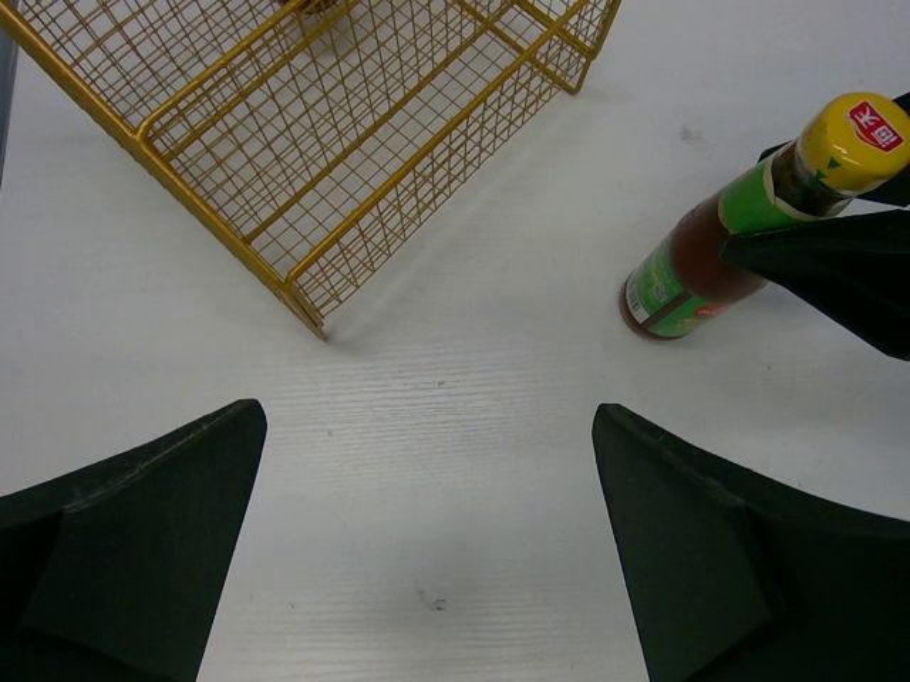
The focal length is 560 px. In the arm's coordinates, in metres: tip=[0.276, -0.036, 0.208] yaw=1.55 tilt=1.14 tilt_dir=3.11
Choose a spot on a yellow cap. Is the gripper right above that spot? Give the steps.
Yellow cap: at (855, 145)
Spot straight below the gripper: (428, 460)
Error right in the picture ≈ 0.137 m
Error up in the picture ≈ 0.090 m
Picture right, in the arm's axes = (cos(yaw), sin(yaw)) = (cos(1.55), sin(1.55)) = (0.021, 1.000)
Picture up, in the arm's axes = (-sin(yaw), cos(yaw)) = (-1.000, 0.021)
Move = error right × picture right + error up × picture up = 0.137 × (0.021, 1.000) + 0.090 × (-1.000, 0.021) = (-0.087, 0.139) m
Goal = tip + move = (0.276, -0.036) + (-0.087, 0.139) = (0.189, 0.103) m
Length of the move = √((-0.087)² + 0.139²) = 0.164 m
Lined up (within 0.02 m)? 0.164 ≥ 0.02, so no
